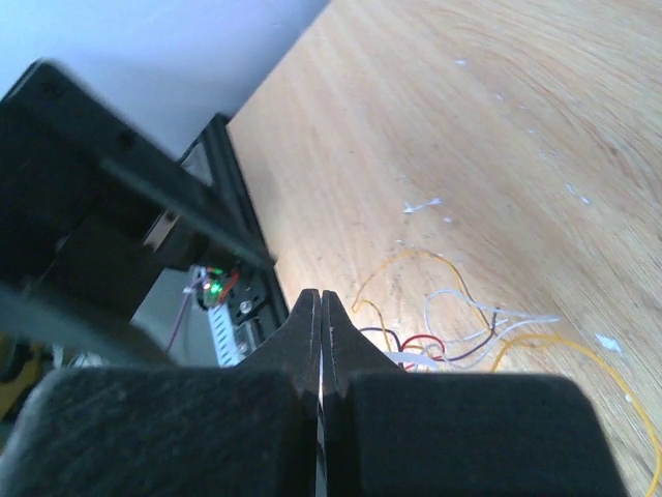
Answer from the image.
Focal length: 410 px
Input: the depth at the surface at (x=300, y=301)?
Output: roughly 0.128 m
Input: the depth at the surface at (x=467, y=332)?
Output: roughly 0.335 m
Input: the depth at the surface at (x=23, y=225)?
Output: roughly 0.179 m
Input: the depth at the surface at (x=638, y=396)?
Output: roughly 0.253 m
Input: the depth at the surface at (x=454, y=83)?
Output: roughly 0.413 m
